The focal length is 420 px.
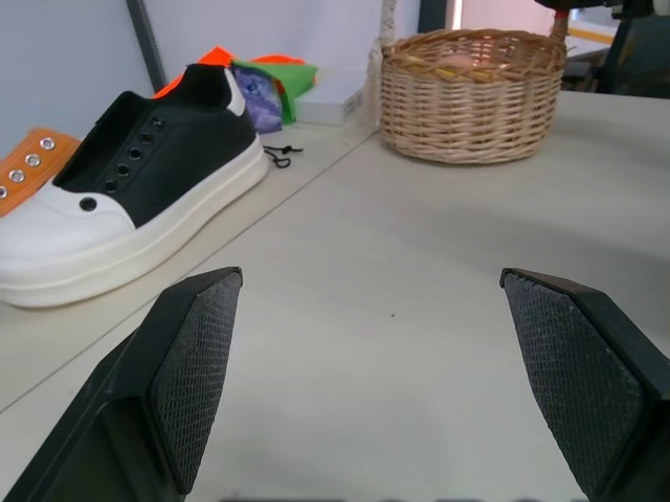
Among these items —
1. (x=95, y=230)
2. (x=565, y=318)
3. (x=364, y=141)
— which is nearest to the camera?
(x=565, y=318)

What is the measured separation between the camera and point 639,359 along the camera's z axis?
6.2 cm

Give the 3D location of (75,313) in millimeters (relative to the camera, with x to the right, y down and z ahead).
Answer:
(-182, 44, 291)

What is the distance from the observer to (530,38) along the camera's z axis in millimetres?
493

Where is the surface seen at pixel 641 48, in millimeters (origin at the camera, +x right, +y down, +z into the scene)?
(711, -470, 950)

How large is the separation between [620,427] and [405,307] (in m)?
0.206

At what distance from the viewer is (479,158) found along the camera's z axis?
0.431 meters

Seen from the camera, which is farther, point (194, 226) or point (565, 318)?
point (194, 226)

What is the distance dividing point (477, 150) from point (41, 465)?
439mm

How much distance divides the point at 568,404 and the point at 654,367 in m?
0.019

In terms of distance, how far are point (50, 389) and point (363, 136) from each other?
1.379 feet

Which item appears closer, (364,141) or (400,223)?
(400,223)

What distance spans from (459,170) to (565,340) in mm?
377

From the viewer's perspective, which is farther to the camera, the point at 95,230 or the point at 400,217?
the point at 400,217

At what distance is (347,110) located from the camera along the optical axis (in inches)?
22.77

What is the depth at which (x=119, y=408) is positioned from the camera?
0.188ft

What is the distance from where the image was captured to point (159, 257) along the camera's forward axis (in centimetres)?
32.4

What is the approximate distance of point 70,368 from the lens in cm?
25.4

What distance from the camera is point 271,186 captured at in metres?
0.428

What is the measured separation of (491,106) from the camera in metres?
0.404

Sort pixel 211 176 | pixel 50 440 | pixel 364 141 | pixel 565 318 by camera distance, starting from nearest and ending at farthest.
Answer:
1. pixel 50 440
2. pixel 565 318
3. pixel 211 176
4. pixel 364 141

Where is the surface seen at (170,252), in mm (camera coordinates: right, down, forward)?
(-130, 1, 331)

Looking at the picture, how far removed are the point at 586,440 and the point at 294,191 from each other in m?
0.366
